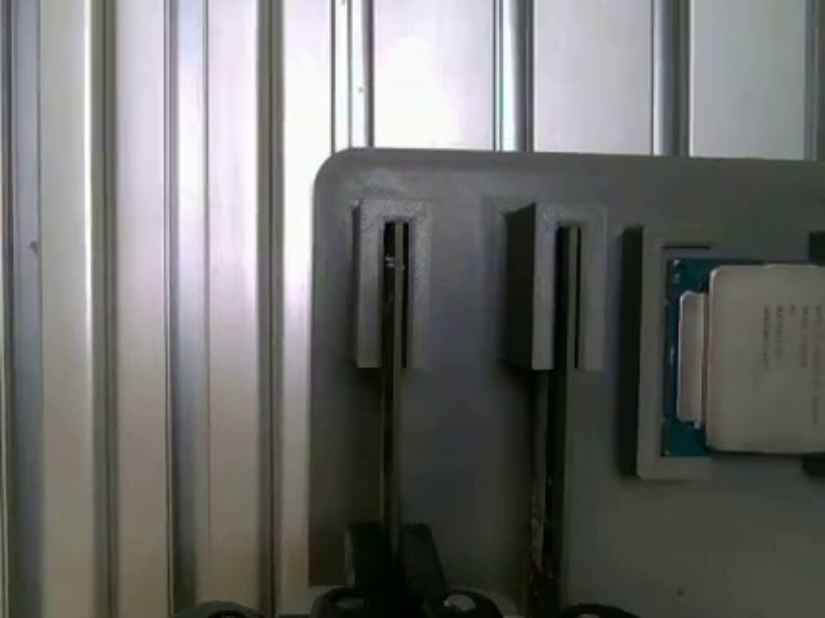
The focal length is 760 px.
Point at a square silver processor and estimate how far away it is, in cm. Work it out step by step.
Location: (789, 359)
Edge pixels: (783, 452), (791, 264)
Span in the image = √((791 − 783)² + (452 − 264)²) = 188 px
Real span ≈ 4.3 cm
Distance = focal length × real span ÷ span in the image = 760 × 4.3 ÷ 188 = 17.4 cm
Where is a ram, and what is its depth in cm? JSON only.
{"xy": [392, 403], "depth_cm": 17.0}
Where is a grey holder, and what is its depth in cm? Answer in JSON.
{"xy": [477, 480], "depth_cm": 18.1}
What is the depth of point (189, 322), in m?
0.185
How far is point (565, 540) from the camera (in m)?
0.172
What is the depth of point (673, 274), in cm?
17.1
